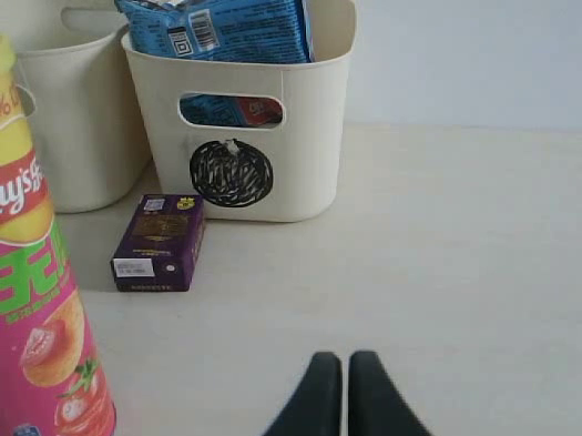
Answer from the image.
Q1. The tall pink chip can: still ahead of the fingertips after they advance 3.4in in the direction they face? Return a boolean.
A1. true

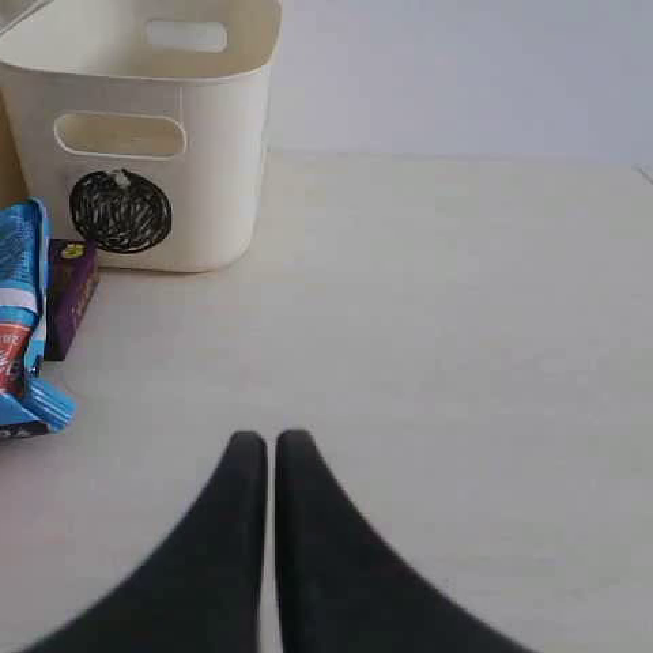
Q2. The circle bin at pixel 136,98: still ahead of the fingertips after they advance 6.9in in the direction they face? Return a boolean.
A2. true

